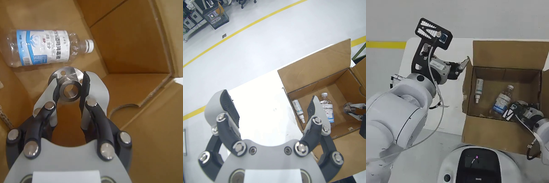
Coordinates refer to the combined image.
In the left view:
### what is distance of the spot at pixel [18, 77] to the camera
Approximately 19 centimetres

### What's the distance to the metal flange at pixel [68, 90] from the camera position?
Approximately 13 centimetres

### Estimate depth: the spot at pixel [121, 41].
Approximately 22 centimetres

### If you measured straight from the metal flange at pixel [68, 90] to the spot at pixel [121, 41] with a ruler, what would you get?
Approximately 17 centimetres

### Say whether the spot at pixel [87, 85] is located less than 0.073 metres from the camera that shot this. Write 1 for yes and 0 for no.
0

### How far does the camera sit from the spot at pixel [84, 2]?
Approximately 22 centimetres

